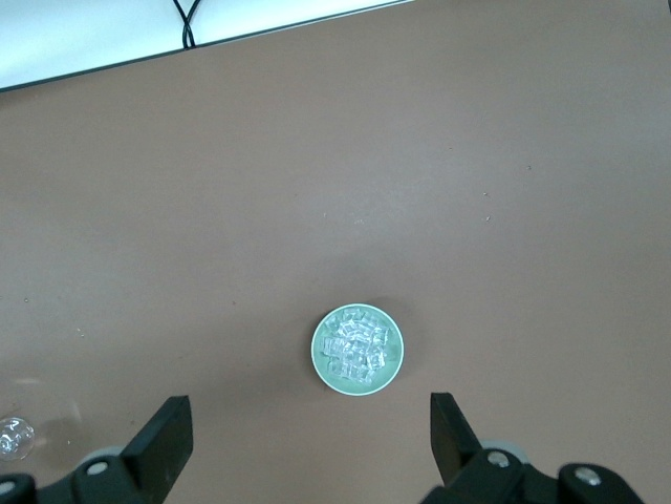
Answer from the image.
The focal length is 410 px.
Estimate the distance between the camera and pixel (57,151). Answer: 24.9in
distance camera pixel (243,128) Answer: 25.0in
Estimate how far pixel (57,151) lies from pixel (350,385) in the physical scene. Answer: 22.9in
